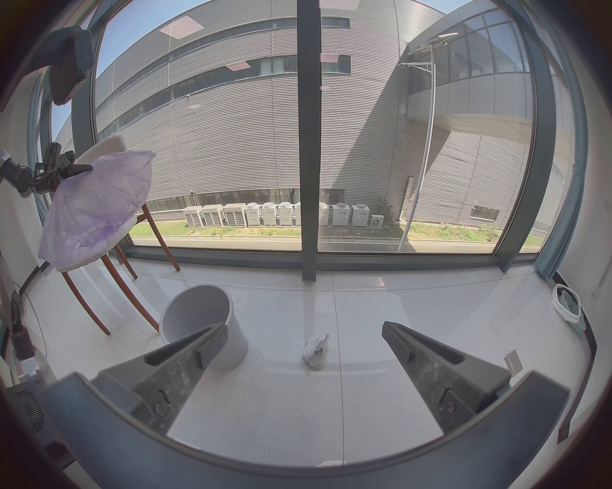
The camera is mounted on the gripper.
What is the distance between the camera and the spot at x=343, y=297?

0.72 m.

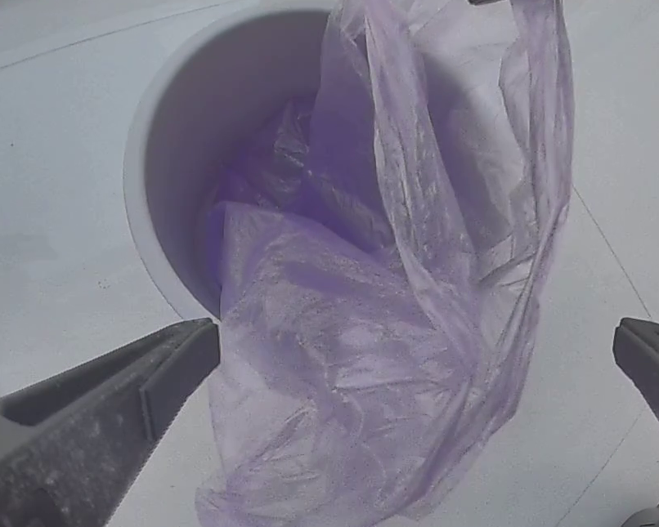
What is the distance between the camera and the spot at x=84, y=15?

0.43 m.

